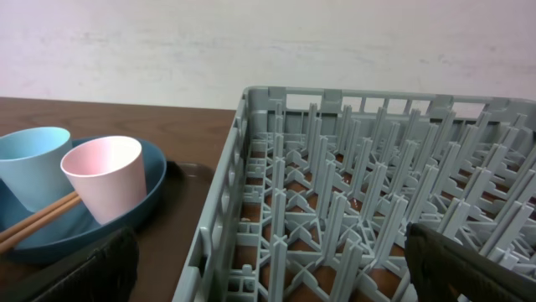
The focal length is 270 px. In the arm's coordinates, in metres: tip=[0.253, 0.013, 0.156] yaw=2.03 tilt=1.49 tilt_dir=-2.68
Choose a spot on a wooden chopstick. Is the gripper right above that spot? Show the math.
Wooden chopstick: at (19, 231)
Where the gripper would land: below the image
Offset right in the image ≈ -0.216 m
Offset up in the image ≈ 0.104 m
Image right, in the arm's axes = (cos(yaw), sin(yaw)) = (cos(2.03), sin(2.03)) = (-0.443, 0.896)
Image up, in the arm's axes = (-sin(yaw), cos(yaw)) = (-0.896, -0.443)
Move = offset right · image right + offset up · image up = -0.216 · (-0.443, 0.896) + 0.104 · (-0.896, -0.443) = (0.003, -0.240) m
Goal = tip + move = (0.253, 0.013) + (0.003, -0.240) = (0.256, -0.227) m
Length of the move = √(0.003² + (-0.240)²) = 0.240 m
Lined up (within 0.02 m)? 0.240 ≥ 0.02, so no
